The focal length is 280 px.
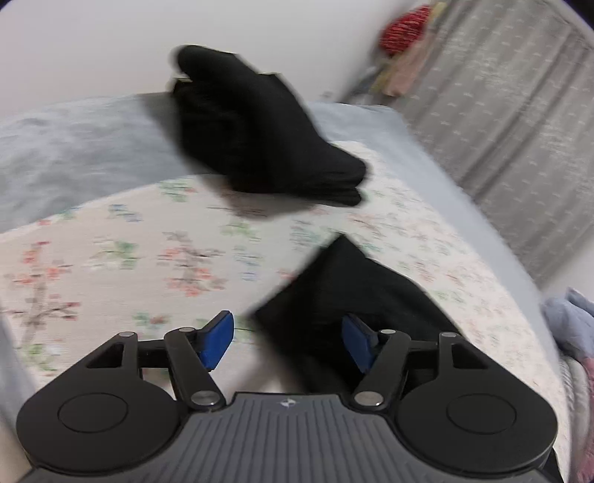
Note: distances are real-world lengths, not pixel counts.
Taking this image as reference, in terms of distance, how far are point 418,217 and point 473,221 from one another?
0.53m

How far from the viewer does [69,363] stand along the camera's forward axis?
106mm

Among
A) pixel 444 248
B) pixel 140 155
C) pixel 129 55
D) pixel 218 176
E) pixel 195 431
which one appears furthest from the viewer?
pixel 129 55

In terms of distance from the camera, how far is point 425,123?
187.1 cm

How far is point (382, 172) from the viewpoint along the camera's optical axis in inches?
22.75

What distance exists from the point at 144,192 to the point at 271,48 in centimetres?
131.3

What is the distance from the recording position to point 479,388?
0.181ft

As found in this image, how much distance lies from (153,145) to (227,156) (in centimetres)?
7.9

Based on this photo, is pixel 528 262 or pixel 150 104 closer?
pixel 150 104

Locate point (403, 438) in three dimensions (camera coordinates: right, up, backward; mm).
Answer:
(24, -39, -46)

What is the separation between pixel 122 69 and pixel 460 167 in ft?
7.47

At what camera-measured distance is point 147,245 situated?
0.18m

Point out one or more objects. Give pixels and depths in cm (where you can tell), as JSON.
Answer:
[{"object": "floral cloth", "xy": [111, 260], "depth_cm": 15.5}, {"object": "black pants", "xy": [353, 290]}, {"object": "starred curtain", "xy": [501, 130], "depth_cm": 151.9}]

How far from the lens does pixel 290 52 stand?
3.925 feet

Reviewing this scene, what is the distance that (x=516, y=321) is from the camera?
53.5 cm

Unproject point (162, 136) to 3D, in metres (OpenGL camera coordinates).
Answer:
(-0.136, 0.127, -0.257)

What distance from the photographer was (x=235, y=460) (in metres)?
0.04

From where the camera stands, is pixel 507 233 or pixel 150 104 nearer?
pixel 150 104
